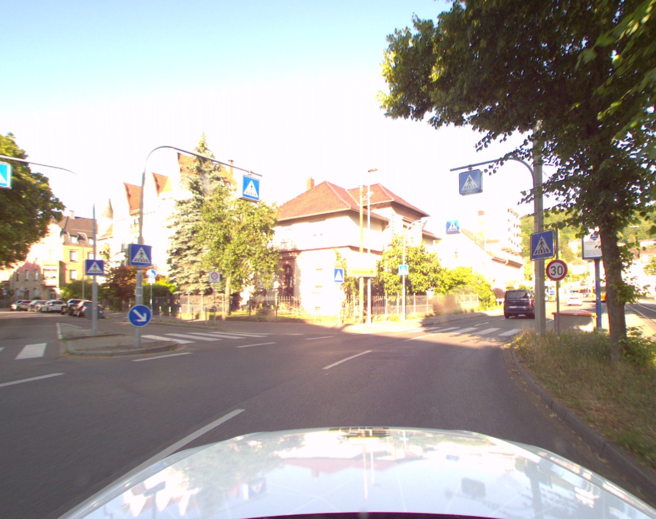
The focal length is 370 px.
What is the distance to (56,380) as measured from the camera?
7336mm

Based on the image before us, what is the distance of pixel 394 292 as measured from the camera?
2374cm

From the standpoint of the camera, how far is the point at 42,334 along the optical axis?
19041 mm

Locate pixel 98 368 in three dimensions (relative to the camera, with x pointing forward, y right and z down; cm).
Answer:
(842, -496, 237)

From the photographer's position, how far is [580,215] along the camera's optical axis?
726 centimetres

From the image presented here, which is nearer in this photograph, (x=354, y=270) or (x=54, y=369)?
(x=54, y=369)

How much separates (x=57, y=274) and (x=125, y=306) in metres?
38.4

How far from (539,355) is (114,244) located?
63326 millimetres

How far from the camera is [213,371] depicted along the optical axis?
780 cm

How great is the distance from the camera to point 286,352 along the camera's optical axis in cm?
1044

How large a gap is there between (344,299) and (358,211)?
6.47m

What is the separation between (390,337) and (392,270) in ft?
43.5

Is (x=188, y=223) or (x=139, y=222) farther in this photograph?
(x=139, y=222)

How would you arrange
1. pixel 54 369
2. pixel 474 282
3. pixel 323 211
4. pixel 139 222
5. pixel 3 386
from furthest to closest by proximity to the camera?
pixel 139 222
pixel 474 282
pixel 323 211
pixel 54 369
pixel 3 386

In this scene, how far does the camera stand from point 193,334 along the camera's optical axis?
17912 millimetres

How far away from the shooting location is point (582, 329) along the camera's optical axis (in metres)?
12.0

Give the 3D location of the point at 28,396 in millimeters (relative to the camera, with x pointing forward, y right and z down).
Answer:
(6196, -4746, 2166)

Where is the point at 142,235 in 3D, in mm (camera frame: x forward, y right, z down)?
(54038, -25296, -3009)

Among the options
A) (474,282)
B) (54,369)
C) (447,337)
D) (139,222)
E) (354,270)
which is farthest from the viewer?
(139,222)

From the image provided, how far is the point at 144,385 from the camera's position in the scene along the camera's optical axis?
6.66 meters

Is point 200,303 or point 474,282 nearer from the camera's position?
point 200,303

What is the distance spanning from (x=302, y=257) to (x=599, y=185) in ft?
73.9

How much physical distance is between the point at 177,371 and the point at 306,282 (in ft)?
65.9
